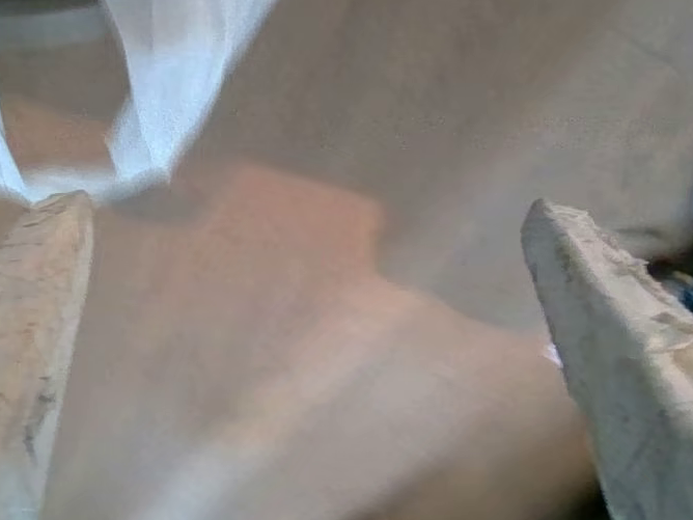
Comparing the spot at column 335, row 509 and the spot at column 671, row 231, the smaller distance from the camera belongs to the spot at column 671, row 231.
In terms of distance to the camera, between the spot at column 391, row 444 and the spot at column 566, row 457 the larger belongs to the spot at column 566, row 457.
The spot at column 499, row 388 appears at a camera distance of 42.4 inches.
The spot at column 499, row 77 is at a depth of 25.5 inches.
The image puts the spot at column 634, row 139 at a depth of 31.6 inches.
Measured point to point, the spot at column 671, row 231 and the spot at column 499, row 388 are 13.0 inches apart.
